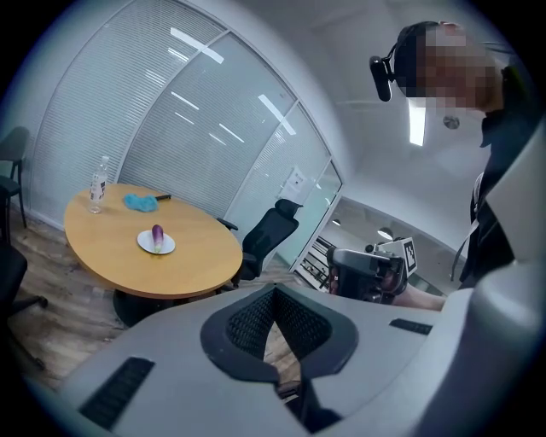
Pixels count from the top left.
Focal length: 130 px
The actual distance between the point at (236, 171) and the point at (324, 127) is close to 5.0 ft.
Seen from the camera, the point at (236, 171) lies at a depth of 4.2 ft.
Of the two, the point at (297, 170) and the point at (281, 133), the farther is the point at (297, 170).
